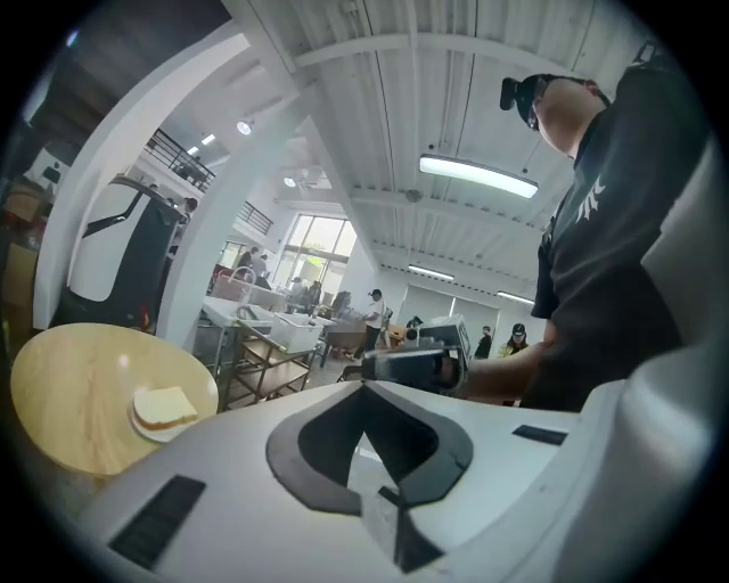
[request] I'd like the distance from the camera to pixel (455, 180). Give it in centimeters. Format: JSON
[reply] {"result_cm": 172}
[request] I'd like the distance from the camera to pixel (344, 196). Give it in centimeters. Format: JSON
[reply] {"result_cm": 238}
[request] I'd like the distance from the camera to pixel (238, 162). Give it in centimeters. Format: JSON
[reply] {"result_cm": 79}
[request] I'd like the distance from the camera to pixel (251, 179). Give it in centimeters. Format: JSON
[reply] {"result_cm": 92}
[request] I'd like the distance from the camera to pixel (483, 265). Give it in centimeters. Format: JSON
[reply] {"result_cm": 348}
